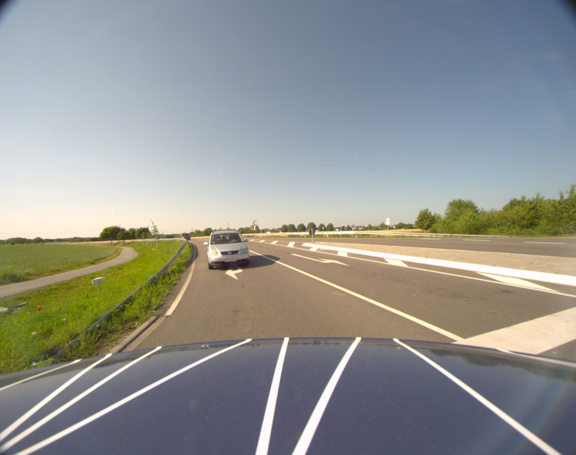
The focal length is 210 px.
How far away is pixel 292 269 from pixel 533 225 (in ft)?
124

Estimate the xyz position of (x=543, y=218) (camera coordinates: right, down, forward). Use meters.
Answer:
(29.73, -0.99, 24.89)

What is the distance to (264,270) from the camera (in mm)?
8777

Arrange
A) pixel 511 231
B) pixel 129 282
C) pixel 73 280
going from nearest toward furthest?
pixel 129 282 → pixel 73 280 → pixel 511 231

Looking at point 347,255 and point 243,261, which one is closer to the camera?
point 243,261

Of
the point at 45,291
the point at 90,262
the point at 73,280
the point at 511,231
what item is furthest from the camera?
the point at 511,231

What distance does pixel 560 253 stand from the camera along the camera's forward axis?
30.3ft

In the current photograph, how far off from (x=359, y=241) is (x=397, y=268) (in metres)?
12.0

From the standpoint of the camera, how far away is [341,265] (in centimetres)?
880

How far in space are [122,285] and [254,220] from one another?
151ft

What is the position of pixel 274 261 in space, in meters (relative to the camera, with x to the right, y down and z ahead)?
(-0.69, 1.76, 10.96)

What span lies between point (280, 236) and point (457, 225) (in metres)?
24.7

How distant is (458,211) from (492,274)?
65.4 meters

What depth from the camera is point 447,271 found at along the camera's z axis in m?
6.91

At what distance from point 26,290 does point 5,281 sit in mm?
4801

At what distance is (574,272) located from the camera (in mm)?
5604

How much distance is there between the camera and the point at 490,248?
11770 millimetres

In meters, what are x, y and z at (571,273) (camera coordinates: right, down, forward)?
(7.40, 1.21, 5.56)

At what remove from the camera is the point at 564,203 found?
2324 centimetres

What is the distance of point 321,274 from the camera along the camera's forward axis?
752 centimetres

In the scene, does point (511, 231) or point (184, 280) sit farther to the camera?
point (511, 231)

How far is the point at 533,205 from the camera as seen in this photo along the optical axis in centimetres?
2956
